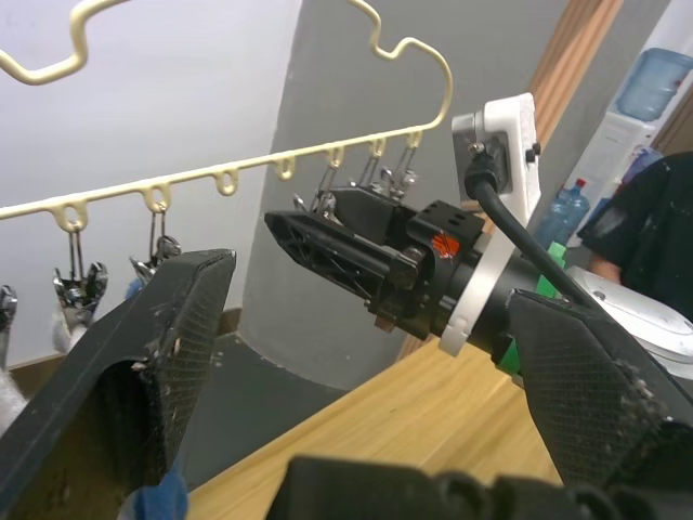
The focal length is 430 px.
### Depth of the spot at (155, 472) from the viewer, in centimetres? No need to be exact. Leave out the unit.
7

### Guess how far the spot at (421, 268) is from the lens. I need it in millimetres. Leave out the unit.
184

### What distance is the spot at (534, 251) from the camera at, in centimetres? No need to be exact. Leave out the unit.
15

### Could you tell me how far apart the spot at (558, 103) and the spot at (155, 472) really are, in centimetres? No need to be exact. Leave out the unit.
72

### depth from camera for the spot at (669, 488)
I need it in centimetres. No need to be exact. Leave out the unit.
6

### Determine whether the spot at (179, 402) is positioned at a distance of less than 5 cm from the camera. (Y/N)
N

